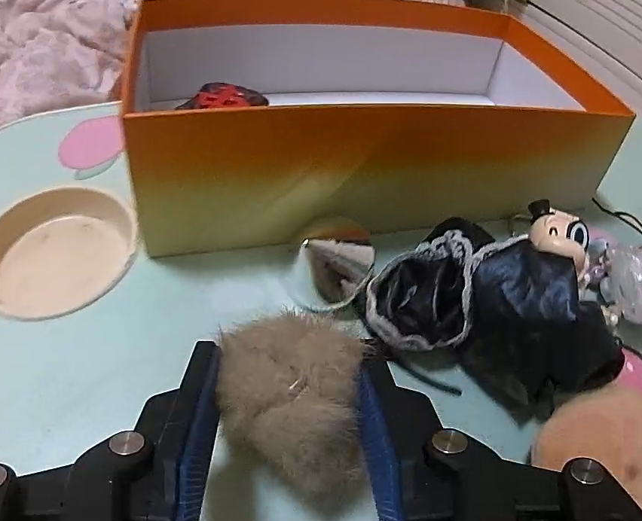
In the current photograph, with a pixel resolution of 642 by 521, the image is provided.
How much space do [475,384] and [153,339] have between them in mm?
116

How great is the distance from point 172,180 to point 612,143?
0.21 m

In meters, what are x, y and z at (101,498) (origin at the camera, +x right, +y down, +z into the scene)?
(-0.034, 0.038, 0.060)

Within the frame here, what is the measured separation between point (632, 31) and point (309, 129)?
100.5cm

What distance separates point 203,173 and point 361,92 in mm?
165

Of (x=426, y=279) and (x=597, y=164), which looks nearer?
(x=426, y=279)

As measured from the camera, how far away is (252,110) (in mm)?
138

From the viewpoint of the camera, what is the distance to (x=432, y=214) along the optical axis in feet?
0.67

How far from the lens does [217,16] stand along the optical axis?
0.22m

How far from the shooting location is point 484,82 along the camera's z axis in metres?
0.30

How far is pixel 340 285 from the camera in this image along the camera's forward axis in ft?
0.54

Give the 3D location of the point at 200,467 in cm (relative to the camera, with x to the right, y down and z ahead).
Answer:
(-2.3, 4.1, 8.2)

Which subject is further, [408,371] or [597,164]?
[597,164]

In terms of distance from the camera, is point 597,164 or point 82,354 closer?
point 82,354

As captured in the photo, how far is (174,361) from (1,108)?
1.440 feet

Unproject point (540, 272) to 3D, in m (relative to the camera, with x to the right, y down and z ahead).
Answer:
(0.070, 0.004, 0.137)

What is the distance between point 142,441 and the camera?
0.07m

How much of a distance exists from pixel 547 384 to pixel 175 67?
23.7 centimetres

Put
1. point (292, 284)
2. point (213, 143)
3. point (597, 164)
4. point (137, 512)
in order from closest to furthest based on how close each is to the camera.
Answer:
1. point (137, 512)
2. point (213, 143)
3. point (292, 284)
4. point (597, 164)

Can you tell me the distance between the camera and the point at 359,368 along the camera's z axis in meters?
0.11

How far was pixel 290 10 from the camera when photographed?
0.761 ft

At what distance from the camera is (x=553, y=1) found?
91.1cm

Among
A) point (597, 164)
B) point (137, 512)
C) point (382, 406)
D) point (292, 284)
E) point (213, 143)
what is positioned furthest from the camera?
point (597, 164)
